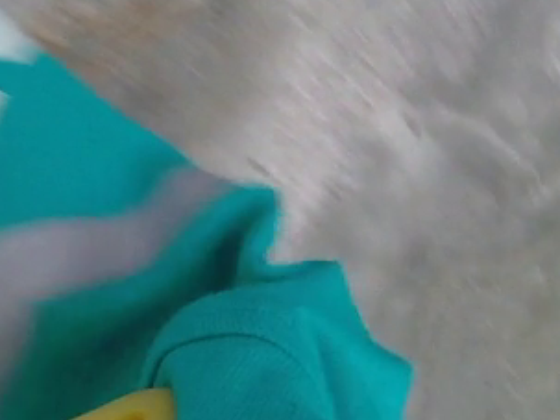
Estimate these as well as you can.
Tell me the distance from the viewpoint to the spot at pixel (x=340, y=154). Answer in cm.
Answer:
16.4 centimetres
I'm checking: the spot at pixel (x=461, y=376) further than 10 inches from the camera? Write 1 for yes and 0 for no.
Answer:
0
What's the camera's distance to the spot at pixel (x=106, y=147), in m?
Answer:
0.136 metres
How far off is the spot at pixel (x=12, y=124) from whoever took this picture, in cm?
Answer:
12.9 centimetres
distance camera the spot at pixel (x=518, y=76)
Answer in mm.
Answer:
187 millimetres
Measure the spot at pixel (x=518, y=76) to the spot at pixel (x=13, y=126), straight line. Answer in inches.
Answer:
4.9 inches
